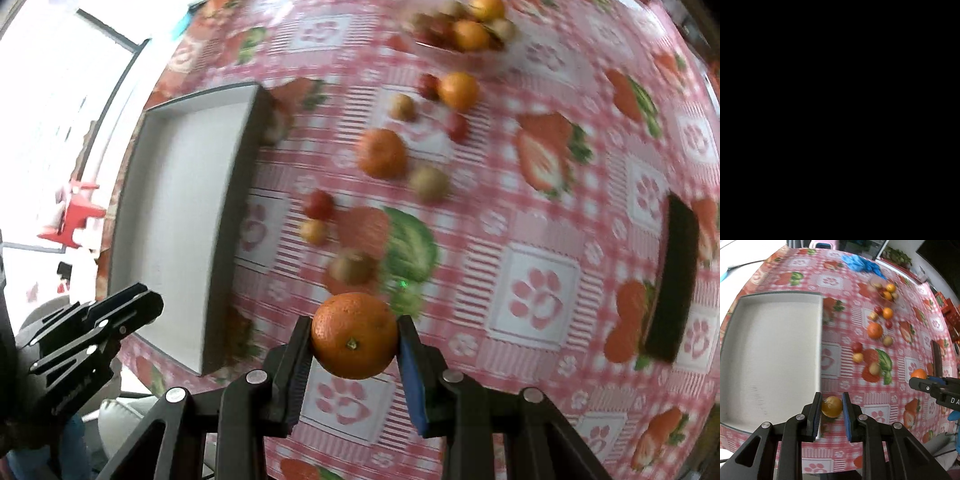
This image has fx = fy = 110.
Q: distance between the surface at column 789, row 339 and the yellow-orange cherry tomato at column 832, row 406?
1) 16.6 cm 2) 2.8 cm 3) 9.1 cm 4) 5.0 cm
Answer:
1)
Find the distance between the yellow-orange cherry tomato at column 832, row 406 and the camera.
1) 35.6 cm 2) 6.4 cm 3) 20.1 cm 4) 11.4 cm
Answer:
4)
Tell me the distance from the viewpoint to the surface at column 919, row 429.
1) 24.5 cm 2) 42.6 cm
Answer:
1)
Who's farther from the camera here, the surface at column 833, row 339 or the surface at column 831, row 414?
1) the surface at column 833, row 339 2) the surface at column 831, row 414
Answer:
1)
